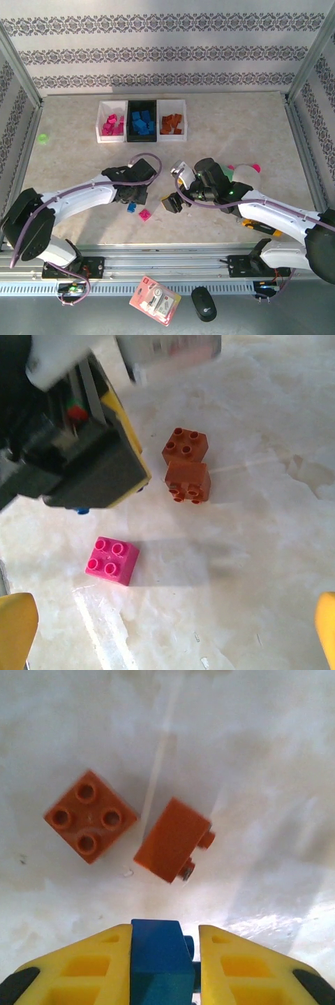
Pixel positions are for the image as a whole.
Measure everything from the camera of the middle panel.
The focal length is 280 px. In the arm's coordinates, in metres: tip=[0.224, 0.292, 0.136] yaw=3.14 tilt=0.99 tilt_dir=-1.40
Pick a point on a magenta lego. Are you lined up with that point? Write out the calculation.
Magenta lego: pixel (112, 559)
Going straight down, the gripper lands at: (219, 634)
Gap right in the picture: about -0.079 m
Gap up in the picture: about 0.055 m
Picture right, in the arm's axes = (cos(yaw), sin(yaw)) = (cos(3.14), sin(3.14)) = (-1.000, 0.002)
Picture up, in the arm's axes = (-sin(yaw), cos(yaw)) = (-0.002, -1.000)
Move = gap right * picture right + gap up * picture up = -0.079 * (-1.000, 0.002) + 0.055 * (-0.002, -1.000) = (0.079, -0.055) m
Target = tip + move = (0.224, 0.292) + (0.079, -0.055) = (0.303, 0.237) m
Distance to move = sqrt(0.079^2 + (-0.055)^2) = 0.096 m
Lined up (within 0.02 m)? 0.096 >= 0.02, so no
